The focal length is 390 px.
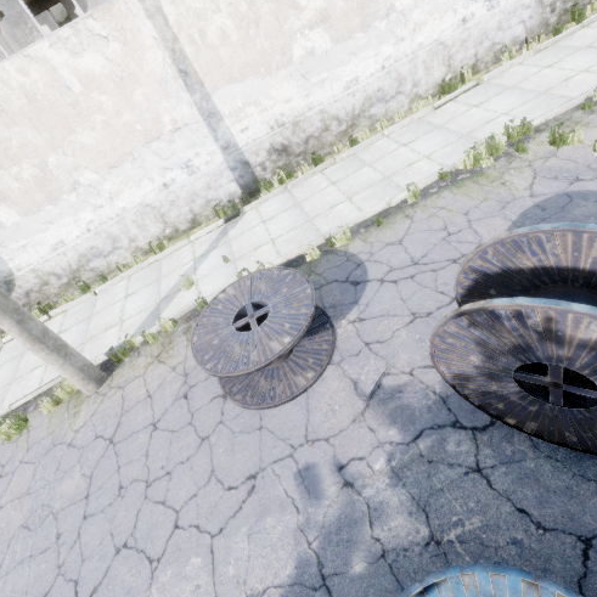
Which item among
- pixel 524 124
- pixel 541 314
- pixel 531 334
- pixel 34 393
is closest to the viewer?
pixel 541 314

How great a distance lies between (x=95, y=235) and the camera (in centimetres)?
1038

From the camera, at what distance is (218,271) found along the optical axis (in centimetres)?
880

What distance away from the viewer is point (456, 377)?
4074 mm

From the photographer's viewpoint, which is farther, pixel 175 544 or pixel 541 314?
pixel 175 544

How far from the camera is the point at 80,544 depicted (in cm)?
548

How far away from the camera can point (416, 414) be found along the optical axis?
15.9 ft

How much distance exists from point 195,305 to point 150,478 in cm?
343

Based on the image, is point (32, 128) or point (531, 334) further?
point (32, 128)

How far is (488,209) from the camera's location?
673 cm

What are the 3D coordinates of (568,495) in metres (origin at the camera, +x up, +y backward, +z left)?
(-1.77, -3.78, -2.45)

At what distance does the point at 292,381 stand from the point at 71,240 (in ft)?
26.3

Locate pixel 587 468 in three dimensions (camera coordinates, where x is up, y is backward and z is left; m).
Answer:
(-1.56, -3.85, -2.68)

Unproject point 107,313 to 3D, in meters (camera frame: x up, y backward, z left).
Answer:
(-0.33, -9.63, 4.77)

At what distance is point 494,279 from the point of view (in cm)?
395

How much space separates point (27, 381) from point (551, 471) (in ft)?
32.7

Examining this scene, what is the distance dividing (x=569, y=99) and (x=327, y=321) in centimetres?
715

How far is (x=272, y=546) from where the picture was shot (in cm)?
449

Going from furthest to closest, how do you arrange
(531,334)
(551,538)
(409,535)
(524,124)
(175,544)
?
(524,124)
(175,544)
(409,535)
(551,538)
(531,334)

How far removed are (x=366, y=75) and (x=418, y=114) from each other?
5.72 feet

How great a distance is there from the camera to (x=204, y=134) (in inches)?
379

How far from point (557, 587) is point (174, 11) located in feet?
34.9

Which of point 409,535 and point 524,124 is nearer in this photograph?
point 409,535
